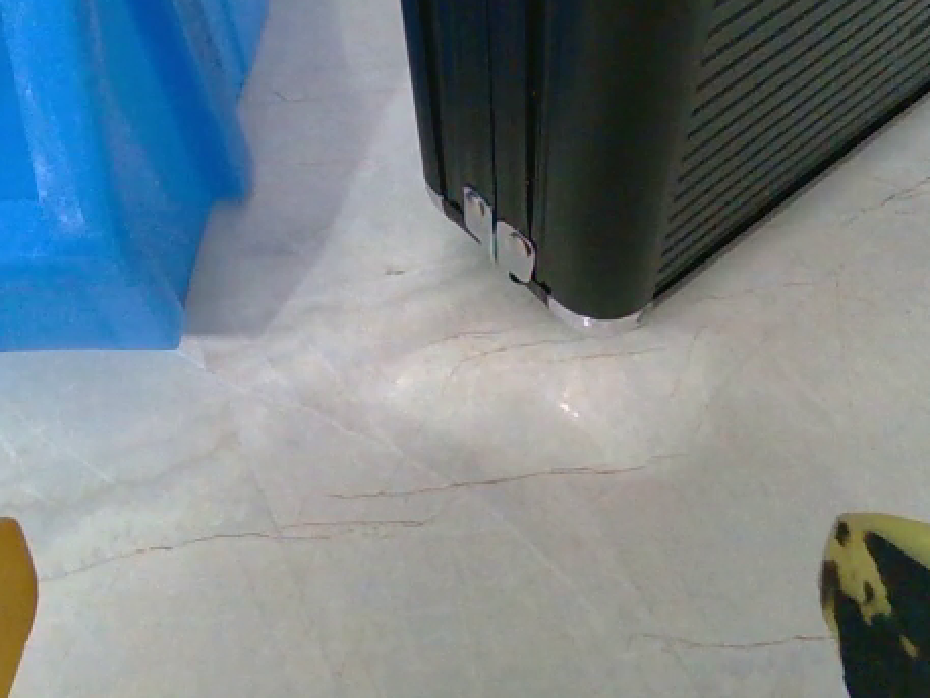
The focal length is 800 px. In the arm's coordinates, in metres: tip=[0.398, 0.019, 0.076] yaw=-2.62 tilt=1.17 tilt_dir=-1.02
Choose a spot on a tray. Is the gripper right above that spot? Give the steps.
Tray: pixel (37, 92)
Spot straight below the gripper: (455, 688)
Gap right in the picture ~ -0.064 m
Gap up in the picture ~ 0.074 m
Picture right, in the arm's axes = (cos(yaw), sin(yaw)) = (cos(-2.62), sin(-2.62)) = (-0.867, -0.498)
Picture up, in the arm's axes = (-sin(yaw), cos(yaw)) = (0.498, -0.867)
Move = gap right * picture right + gap up * picture up = -0.064 * (-0.867, -0.498) + 0.074 * (0.498, -0.867) = (0.092, -0.032) m
New position = tip + move = (0.398, 0.019) + (0.092, -0.032) = (0.490, -0.013) m
Distance to move = sqrt(0.092**2 + (-0.032)**2) = 0.097 m
Lined up (within 0.02 m)? 0.097 >= 0.02, so no
